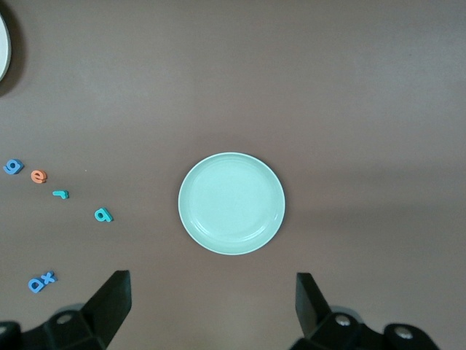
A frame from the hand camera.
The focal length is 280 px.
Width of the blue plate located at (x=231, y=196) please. The span of the blue plate located at (x=231, y=196) from edge to edge is 7.7 in.
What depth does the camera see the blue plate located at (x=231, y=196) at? The blue plate located at (x=231, y=196) has a depth from the camera of 21.2 in.
